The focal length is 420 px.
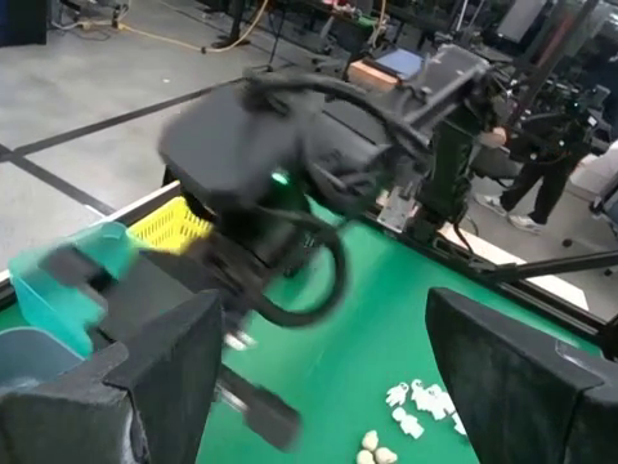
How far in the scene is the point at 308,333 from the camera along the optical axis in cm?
54.1

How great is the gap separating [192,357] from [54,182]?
2.01m

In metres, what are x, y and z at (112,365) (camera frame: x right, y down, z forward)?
(-0.031, 0.021, 0.064)

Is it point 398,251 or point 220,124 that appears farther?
point 398,251

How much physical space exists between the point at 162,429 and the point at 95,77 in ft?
10.75

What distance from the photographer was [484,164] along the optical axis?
2462 mm

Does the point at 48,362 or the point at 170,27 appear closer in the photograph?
the point at 48,362

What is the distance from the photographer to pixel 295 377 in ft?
1.58

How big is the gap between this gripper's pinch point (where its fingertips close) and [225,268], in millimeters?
128

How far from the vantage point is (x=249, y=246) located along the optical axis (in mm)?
243

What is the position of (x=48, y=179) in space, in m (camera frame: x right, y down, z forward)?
(-1.140, -0.228, 1.753)

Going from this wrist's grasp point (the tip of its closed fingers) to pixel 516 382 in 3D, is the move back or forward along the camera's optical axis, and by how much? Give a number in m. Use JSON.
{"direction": "back", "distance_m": 0.038}

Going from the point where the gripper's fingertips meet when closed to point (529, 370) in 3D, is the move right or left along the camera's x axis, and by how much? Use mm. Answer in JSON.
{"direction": "right", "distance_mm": 32}

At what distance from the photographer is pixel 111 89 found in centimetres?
275.3

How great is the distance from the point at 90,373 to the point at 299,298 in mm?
530

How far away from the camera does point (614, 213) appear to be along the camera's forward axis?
3580 mm

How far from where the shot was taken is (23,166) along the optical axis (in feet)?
5.78

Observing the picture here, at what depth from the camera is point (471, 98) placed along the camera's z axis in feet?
1.47

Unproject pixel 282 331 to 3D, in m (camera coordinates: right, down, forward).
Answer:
(-0.034, 0.127, 0.528)

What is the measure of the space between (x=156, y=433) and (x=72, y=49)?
377.9 centimetres

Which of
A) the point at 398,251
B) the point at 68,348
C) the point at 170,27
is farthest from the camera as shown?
the point at 170,27

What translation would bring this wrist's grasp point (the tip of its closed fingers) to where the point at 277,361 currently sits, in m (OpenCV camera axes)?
(-0.042, 0.132, 0.378)

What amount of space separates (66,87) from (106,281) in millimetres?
2857

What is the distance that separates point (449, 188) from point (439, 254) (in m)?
0.17

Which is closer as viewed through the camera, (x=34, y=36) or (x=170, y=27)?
(x=34, y=36)

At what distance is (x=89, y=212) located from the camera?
1687mm

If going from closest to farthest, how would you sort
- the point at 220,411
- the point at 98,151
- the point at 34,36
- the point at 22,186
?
the point at 220,411 → the point at 22,186 → the point at 98,151 → the point at 34,36
